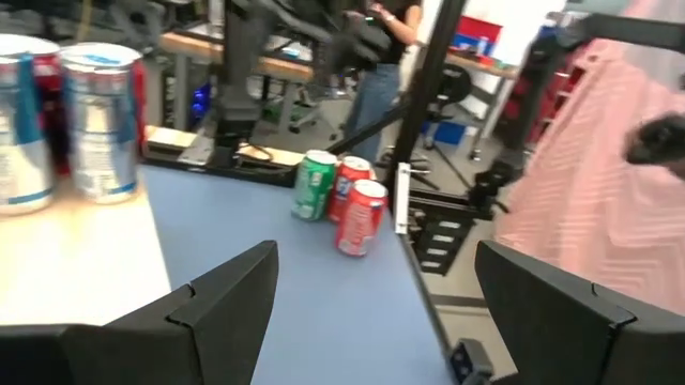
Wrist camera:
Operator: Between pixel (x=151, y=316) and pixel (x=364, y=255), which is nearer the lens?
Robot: Pixel (x=151, y=316).
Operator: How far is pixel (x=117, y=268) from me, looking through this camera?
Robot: 26.5 cm.
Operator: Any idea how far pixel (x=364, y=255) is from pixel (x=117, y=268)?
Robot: 41.5 cm.
